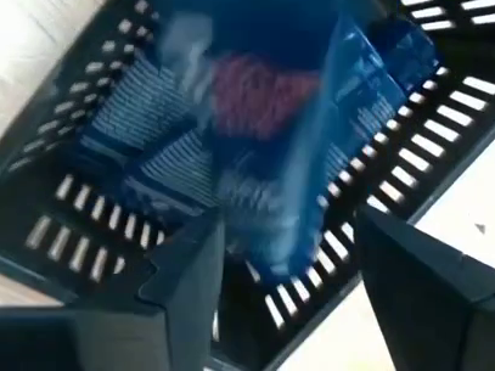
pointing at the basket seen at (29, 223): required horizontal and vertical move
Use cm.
left 7.9 cm, then down 0.5 cm

